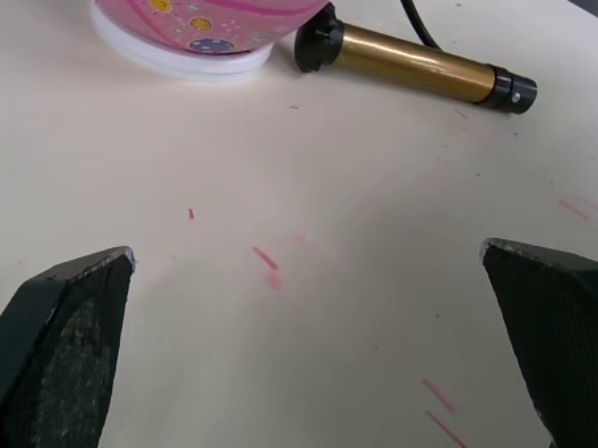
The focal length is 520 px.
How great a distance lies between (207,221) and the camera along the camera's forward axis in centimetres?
23.0

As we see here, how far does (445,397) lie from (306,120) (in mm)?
175

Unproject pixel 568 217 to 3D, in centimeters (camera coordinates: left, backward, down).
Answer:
(-16.8, -33.7, -0.5)

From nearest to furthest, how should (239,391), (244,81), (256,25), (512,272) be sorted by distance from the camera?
(512,272)
(239,391)
(256,25)
(244,81)

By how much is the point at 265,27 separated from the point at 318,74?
3.40 inches

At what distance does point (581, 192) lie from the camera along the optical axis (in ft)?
1.20

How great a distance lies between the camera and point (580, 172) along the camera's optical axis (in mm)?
384

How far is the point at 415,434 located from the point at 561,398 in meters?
0.12

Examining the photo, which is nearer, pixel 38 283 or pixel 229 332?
pixel 38 283

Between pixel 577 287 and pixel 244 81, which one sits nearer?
pixel 577 287

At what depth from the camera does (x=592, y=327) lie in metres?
0.07

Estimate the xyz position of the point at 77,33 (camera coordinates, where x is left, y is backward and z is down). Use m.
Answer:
(0.133, -0.298, -0.114)

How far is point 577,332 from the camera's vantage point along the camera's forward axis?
0.253 ft

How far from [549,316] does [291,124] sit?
0.23 meters

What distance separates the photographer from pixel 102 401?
82 mm

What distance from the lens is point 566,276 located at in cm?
8.1

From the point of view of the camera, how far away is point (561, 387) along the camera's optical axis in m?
0.08

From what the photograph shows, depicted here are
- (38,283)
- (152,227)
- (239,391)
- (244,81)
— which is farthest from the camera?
(244,81)

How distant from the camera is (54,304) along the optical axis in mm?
66

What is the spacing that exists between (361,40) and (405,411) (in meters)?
0.23

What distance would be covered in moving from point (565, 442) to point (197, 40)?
245 mm

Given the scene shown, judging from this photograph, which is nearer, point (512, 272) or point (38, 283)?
point (38, 283)

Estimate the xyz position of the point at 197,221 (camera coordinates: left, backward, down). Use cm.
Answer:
(4.5, -22.8, -0.2)
